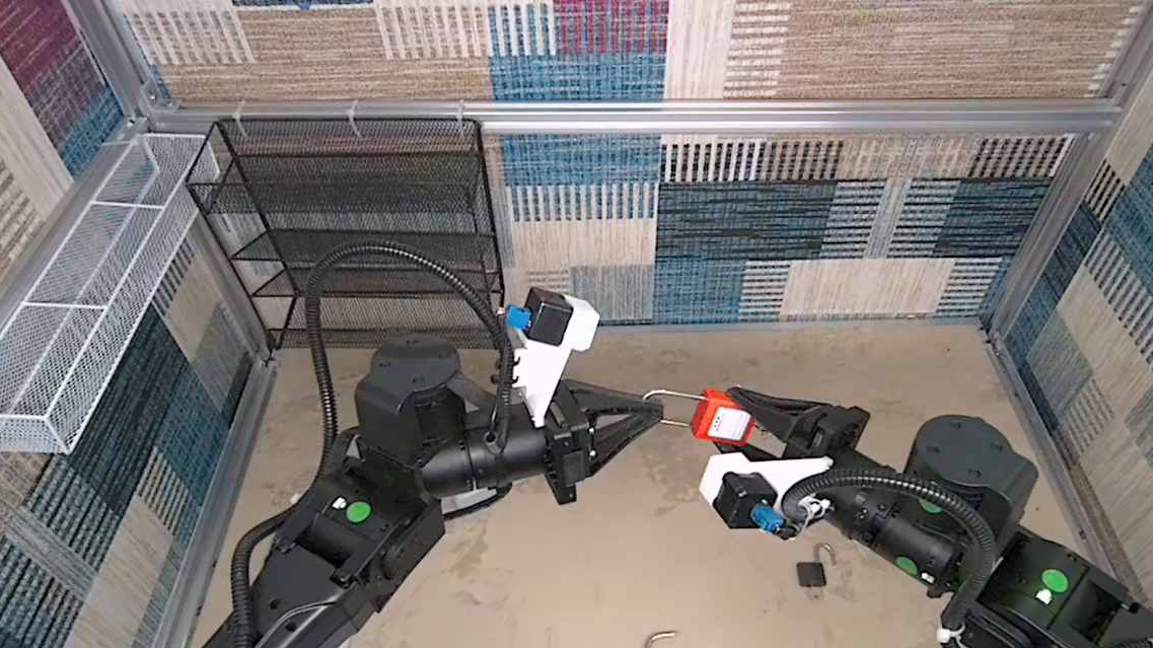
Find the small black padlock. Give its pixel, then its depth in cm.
(806, 573), 96.7 cm
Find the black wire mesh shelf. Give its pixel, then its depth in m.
(286, 193), 1.062 m
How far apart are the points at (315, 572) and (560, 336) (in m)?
0.22
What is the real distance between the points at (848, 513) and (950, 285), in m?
0.84
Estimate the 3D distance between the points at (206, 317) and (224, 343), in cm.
6.2
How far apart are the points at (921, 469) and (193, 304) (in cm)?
100.1
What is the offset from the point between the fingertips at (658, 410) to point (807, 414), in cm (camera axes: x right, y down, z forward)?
10.7, 0.3, -4.4
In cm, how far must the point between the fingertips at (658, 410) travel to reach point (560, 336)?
11.7
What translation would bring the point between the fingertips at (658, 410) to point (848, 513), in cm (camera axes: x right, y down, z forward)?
13.0, 7.3, -6.8
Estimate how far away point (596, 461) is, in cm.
59.2
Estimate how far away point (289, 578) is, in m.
0.47
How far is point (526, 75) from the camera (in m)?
0.95
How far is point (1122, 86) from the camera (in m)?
0.95
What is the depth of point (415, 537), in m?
0.50
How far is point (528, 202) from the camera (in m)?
1.10
